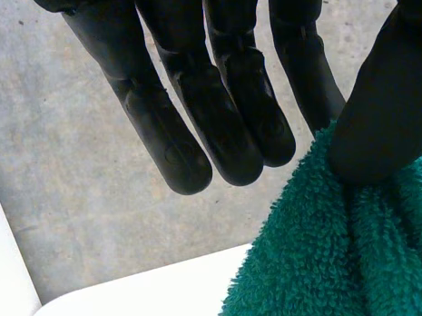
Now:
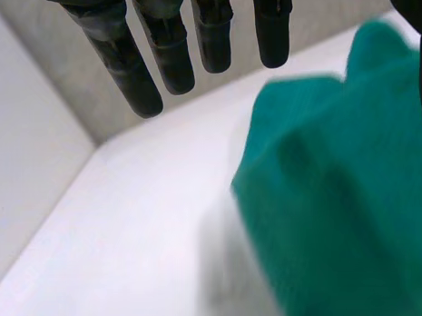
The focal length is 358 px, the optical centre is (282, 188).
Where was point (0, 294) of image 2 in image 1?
out of view
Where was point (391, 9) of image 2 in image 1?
hidden
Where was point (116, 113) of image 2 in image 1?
[75, 271]
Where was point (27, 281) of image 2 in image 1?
out of view
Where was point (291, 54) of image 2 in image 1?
hidden
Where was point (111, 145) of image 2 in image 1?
[57, 308]
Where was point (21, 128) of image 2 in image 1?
out of view
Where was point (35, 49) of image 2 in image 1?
[10, 199]
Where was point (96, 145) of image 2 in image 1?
[41, 302]
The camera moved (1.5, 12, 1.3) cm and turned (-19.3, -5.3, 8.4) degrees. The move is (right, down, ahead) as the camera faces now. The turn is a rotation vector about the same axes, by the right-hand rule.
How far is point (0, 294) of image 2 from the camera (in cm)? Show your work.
Same point in image 1: out of view, so can't triangulate
Depth by eye ≈ 34.4 cm
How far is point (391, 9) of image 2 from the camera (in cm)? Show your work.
Same point in image 1: hidden, so can't triangulate
Depth by eye ≈ 70.5 cm
